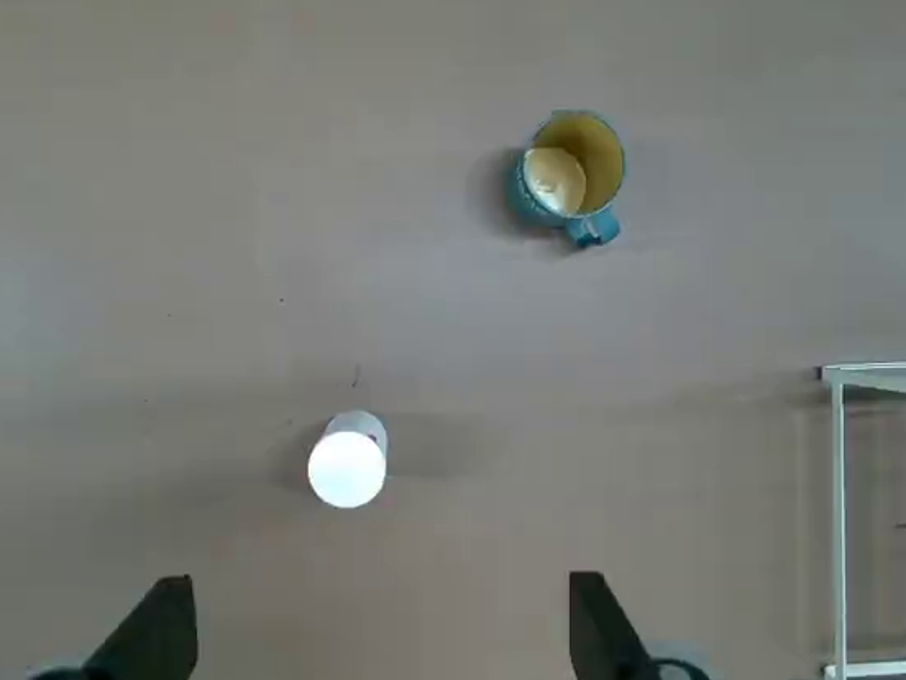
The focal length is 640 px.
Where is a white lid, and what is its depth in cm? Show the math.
Location: (348, 464)
Endpoints: (309, 469), (384, 469)
Size in pixels = 384 - 309 = 75 px
Real size ≈ 5.6 cm
Distance from the camera = focal length · real size / size in pixels = 640 · 5.6 / 75 = 47.8 cm
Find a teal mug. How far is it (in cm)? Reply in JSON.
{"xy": [567, 173], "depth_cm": 56.3}
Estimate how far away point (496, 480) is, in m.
0.586
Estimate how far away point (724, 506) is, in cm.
59.3
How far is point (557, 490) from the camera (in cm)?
58.8
